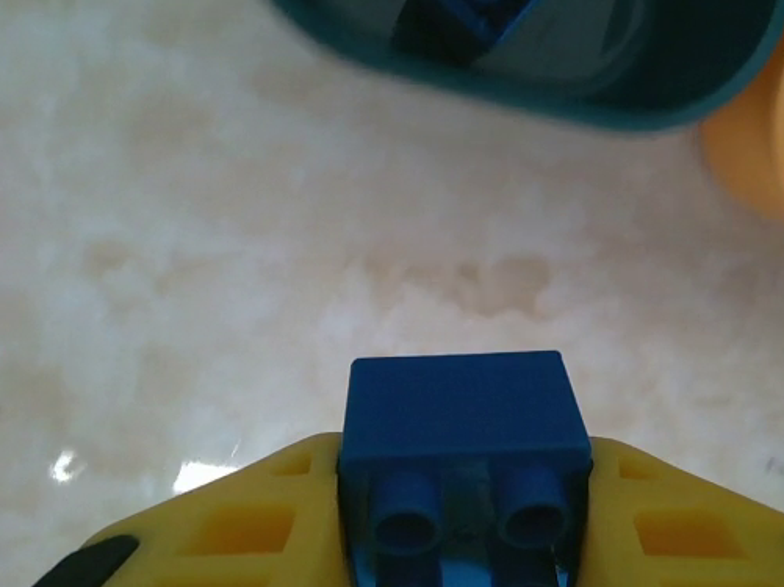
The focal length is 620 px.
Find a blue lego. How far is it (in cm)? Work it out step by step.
Position in the image: (463, 464)
Opposite edges: (340, 486), (586, 486)
Apparent size = 586 − 340 = 246 px
Physical size ≈ 3.1 cm
Distance = focal length × physical size ÷ apparent size = 620 × 3.1 ÷ 246 = 7.8 cm
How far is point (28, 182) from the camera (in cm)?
20.9
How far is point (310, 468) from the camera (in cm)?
8.0
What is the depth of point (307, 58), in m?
0.22
